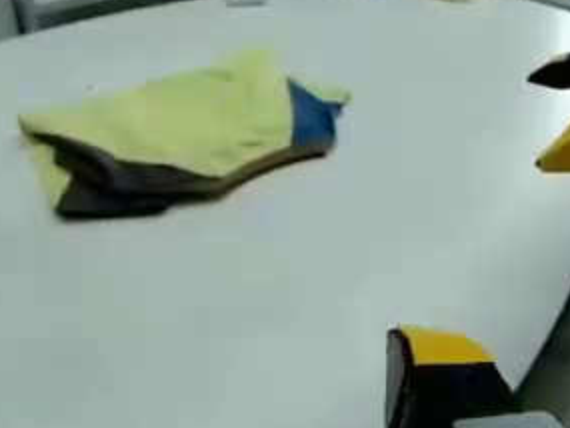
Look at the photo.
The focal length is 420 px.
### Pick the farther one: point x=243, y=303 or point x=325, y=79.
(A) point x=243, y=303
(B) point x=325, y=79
(B)

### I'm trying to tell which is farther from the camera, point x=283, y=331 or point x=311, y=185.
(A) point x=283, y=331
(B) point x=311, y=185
(B)

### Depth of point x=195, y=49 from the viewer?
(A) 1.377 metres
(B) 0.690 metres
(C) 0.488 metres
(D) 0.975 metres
(B)

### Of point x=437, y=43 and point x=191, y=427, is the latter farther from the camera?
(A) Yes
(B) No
(B)

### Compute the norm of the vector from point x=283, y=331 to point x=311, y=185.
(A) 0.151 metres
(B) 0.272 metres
(A)

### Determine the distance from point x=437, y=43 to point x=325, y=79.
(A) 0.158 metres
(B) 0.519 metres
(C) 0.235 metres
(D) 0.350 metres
(D)

